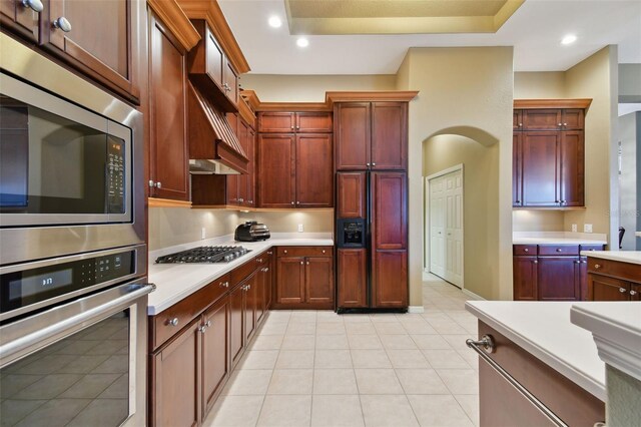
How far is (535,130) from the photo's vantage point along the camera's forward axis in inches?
167

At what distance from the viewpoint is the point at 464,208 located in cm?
481

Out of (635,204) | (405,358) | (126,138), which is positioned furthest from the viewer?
(635,204)

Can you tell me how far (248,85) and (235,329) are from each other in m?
3.80

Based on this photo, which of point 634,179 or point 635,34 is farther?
point 634,179

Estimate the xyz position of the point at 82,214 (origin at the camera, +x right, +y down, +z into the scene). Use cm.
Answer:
(-72, 0, 85)

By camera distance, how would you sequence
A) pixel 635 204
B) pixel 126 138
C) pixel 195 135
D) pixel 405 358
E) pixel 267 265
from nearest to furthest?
pixel 126 138 < pixel 195 135 < pixel 405 358 < pixel 267 265 < pixel 635 204

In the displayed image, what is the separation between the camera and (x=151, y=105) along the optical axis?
5.45ft

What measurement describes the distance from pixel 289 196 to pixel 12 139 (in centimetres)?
354

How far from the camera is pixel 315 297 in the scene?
154 inches

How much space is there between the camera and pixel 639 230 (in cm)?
574

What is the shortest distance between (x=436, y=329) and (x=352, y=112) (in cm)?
294

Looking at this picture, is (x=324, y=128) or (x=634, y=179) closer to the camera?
(x=324, y=128)

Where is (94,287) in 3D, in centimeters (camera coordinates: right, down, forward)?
(-71, 23, 88)

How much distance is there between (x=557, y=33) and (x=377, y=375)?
4.65 m

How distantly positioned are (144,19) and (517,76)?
18.0 ft

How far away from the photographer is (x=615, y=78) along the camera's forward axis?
393cm

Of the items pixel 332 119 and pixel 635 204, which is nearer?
pixel 332 119

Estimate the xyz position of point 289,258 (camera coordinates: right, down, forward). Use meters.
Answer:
(-0.42, 0.61, 3.90)

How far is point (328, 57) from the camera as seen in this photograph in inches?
162

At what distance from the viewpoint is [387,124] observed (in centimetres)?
387

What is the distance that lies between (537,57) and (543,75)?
0.60 metres

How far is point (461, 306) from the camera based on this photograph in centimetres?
412
